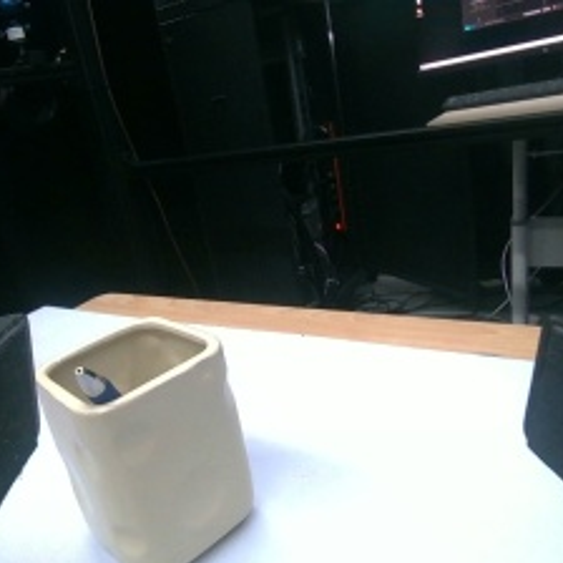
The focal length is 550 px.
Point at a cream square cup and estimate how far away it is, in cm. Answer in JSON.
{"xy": [152, 451], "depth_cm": 24.6}
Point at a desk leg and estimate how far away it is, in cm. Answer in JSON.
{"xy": [519, 219], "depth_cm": 150.9}
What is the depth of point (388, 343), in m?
0.498
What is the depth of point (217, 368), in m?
0.264
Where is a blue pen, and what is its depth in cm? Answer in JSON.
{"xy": [96, 385], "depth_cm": 23.2}
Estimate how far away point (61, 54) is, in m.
1.430
